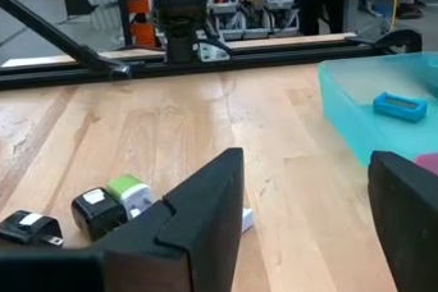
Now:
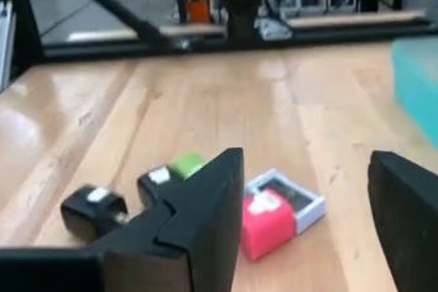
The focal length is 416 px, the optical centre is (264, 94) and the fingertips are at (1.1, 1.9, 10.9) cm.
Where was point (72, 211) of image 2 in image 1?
[4, 237]
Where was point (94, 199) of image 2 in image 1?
[27, 223]
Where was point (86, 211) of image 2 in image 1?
[18, 236]
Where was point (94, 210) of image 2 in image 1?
[26, 234]
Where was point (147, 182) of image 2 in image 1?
[82, 204]
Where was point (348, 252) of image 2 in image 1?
[273, 259]
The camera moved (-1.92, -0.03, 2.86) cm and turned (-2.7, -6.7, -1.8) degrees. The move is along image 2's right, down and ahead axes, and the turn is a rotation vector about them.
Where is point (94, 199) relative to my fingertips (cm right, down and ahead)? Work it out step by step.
In image 1: (27, 223)
Lens distortion: small, but there's too little parallax to triangulate reliably
Depth by eye: about 31.9 cm
Right of the camera = (x - centre x) * depth / focal length = (94 - 264) * 31.9 / 416 = -13.0 cm
Down from the camera = (y - centre y) * depth / focal length = (199 - 94) * 31.9 / 416 = 8.1 cm
Offset = (right, down, depth) - fingertips = (-13.0, 8.1, 31.9) - (1.1, 1.9, 10.9) = (-14.1, 6.2, 21.0) cm
Between the fingers? no
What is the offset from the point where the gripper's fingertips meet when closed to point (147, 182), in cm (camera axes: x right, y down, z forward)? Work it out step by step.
In image 1: (82, 204)
Lens distortion: small, but there's too little parallax to triangulate reliably
Depth by eye: about 33.6 cm
Right of the camera = (x - centre x) * depth / focal length = (147 - 264) * 33.6 / 416 = -9.5 cm
Down from the camera = (y - centre y) * depth / focal length = (182 - 94) * 33.6 / 416 = 7.1 cm
Offset = (right, down, depth) - fingertips = (-9.5, 7.1, 33.6) - (1.1, 1.9, 10.9) = (-10.6, 5.2, 22.7) cm
Between the fingers? no
